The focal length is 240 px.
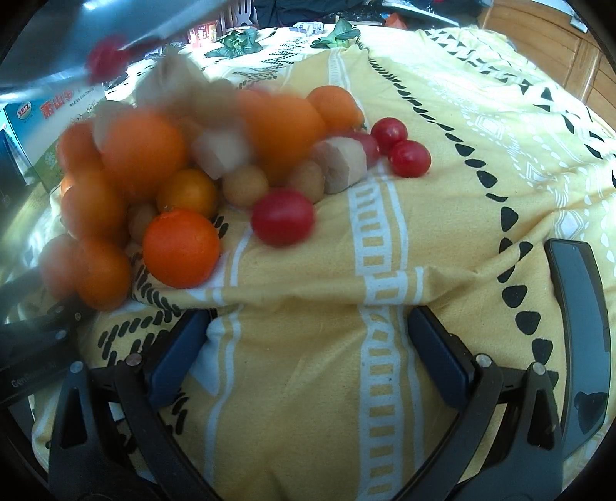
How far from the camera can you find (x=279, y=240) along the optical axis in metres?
0.103

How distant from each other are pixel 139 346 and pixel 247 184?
95 mm

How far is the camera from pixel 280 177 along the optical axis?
0.395 feet

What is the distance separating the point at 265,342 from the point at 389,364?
0.165 feet

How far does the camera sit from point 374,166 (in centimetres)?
13.9

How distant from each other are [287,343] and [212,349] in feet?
0.105

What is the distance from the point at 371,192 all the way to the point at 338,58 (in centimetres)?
36.3

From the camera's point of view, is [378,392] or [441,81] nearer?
[378,392]

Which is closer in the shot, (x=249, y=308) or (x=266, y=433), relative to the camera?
(x=266, y=433)

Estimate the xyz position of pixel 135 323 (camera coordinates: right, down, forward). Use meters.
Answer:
(-0.083, 0.039, 0.091)

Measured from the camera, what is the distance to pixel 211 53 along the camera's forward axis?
1.274 feet

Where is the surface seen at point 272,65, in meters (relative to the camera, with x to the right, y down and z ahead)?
(-0.053, -0.307, 0.317)

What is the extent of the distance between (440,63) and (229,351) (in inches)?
27.20

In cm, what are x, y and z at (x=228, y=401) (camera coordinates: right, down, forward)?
(-2.8, 5.8, 7.1)

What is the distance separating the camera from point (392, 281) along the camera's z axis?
0.294 ft

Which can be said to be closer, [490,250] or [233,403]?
[233,403]

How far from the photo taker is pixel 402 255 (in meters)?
0.100

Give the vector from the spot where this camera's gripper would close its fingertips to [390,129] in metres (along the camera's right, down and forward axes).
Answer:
(0.057, -0.113, 0.008)

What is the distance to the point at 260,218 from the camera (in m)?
0.101

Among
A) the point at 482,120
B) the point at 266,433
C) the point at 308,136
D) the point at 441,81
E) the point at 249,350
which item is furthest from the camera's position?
the point at 441,81

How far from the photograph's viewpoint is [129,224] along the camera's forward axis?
0.351 feet

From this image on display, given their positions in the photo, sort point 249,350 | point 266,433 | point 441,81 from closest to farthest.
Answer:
point 266,433 < point 249,350 < point 441,81

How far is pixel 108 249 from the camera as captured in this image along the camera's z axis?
0.089 m

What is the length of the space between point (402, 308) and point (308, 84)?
0.263 metres

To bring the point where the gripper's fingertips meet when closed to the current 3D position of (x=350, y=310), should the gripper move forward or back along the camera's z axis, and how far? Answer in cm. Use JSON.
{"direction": "back", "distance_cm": 3.5}

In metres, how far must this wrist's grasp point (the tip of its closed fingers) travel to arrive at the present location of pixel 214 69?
0.383

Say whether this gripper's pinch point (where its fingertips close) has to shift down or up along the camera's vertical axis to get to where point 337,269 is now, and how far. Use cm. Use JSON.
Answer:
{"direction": "up", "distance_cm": 2.6}
